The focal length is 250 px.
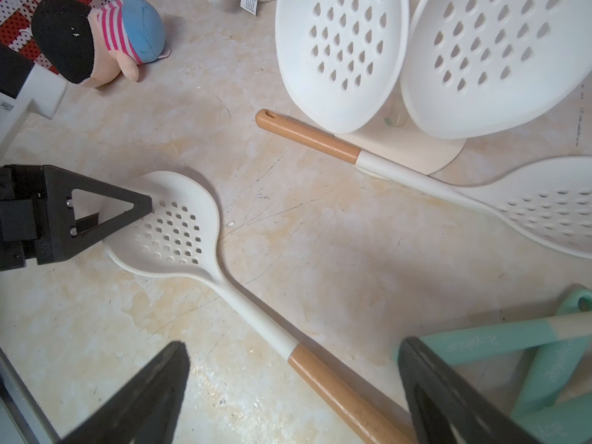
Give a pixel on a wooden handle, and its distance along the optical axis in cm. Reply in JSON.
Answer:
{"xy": [336, 392], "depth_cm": 19.5}

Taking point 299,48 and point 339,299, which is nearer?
point 299,48

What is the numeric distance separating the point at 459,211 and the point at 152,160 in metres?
0.374

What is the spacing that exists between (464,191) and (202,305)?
281 millimetres

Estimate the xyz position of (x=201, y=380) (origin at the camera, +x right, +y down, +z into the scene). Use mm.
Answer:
(-88, 137, 231)

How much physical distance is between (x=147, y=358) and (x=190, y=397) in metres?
0.060

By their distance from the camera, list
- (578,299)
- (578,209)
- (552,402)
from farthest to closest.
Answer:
(578,209)
(578,299)
(552,402)

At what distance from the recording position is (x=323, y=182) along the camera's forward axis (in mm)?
277

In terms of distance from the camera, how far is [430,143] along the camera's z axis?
26.9 cm

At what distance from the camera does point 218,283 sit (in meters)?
0.251

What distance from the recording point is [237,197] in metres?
0.292

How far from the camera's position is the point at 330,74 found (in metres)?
0.192

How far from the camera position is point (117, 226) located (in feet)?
0.737

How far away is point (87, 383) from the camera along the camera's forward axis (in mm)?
250

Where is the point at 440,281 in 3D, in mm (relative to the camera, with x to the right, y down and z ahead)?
(127, 48, 223)

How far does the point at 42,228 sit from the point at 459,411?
26.2 centimetres

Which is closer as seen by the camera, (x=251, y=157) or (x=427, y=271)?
(x=427, y=271)

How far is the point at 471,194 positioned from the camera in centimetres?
24.1
